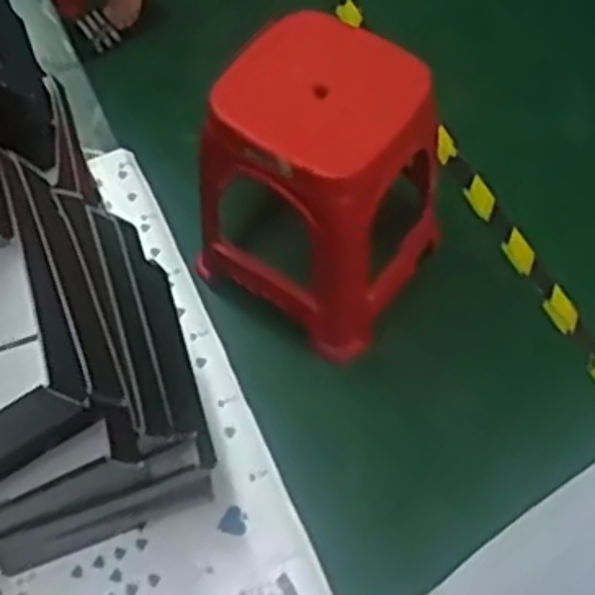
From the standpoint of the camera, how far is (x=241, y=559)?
0.719m

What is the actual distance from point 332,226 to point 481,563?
1.005 metres

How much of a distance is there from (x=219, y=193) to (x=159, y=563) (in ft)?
2.893

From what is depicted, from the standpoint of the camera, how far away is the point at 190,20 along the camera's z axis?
6.567 ft

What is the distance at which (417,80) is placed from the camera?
1.320 m

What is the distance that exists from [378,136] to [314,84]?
0.394 ft

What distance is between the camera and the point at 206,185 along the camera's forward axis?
1.540 metres

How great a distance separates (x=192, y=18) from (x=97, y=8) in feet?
0.729

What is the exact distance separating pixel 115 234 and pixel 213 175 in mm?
930

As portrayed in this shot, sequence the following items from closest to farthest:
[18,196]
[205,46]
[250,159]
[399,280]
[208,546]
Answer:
[18,196] < [208,546] < [250,159] < [399,280] < [205,46]

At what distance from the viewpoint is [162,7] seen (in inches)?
78.53

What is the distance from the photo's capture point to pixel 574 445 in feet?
5.145

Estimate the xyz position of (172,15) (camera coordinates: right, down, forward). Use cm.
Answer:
(-27.7, -62.5, 199.2)

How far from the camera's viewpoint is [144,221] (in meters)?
0.863

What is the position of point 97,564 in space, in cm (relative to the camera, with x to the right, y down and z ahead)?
(-14.9, 19.5, 72.1)

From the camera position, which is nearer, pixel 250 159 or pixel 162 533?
pixel 162 533

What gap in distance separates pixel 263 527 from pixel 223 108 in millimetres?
724

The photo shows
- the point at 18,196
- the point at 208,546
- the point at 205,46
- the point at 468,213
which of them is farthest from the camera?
the point at 205,46

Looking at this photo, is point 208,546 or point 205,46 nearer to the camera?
point 208,546

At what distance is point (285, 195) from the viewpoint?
1.317 metres

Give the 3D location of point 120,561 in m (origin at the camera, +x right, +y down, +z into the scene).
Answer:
(-0.131, 0.193, 0.720)

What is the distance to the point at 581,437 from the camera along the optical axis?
1.569m

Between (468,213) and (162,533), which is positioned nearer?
(162,533)
